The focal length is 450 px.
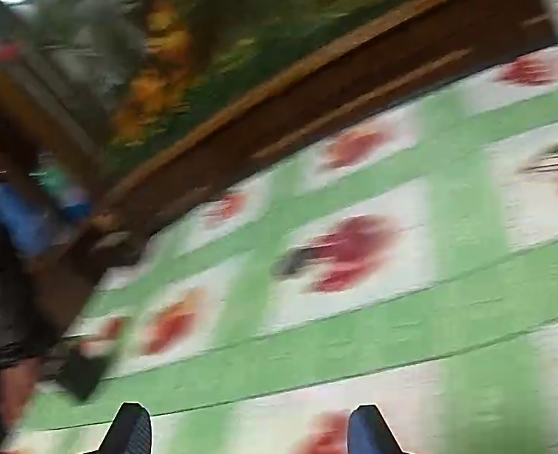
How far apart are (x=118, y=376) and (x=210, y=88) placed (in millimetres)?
1029

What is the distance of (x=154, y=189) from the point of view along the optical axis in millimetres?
1443

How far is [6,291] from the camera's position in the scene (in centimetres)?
60.8

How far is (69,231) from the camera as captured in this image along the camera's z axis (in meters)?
1.557

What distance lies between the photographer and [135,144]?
4.677 ft

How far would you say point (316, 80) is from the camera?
45.22 inches

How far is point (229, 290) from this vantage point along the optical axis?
426mm

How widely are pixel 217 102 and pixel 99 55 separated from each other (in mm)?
421

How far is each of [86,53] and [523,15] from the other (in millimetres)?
1252

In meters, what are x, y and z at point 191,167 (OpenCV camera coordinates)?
(-0.267, -0.186, 1.374)

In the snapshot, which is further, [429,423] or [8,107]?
[8,107]

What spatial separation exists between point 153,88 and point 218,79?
0.647 feet

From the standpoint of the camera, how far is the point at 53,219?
1.559 meters

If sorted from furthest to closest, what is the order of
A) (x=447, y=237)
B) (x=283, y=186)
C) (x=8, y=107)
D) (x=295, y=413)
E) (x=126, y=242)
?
(x=8, y=107), (x=126, y=242), (x=283, y=186), (x=447, y=237), (x=295, y=413)

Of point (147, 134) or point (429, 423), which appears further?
point (147, 134)

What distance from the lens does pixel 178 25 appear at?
1.171 m

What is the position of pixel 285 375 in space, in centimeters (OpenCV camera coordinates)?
(0.5, 9.7, 28.8)

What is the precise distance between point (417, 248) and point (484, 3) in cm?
94.1

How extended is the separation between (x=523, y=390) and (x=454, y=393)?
37 millimetres

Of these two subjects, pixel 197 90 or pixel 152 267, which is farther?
pixel 197 90

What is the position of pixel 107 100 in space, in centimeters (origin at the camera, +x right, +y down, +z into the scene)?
(-55.3, -43.2, 138.0)

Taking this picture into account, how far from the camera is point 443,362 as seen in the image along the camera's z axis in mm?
222

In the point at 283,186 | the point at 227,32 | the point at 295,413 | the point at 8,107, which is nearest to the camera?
the point at 295,413
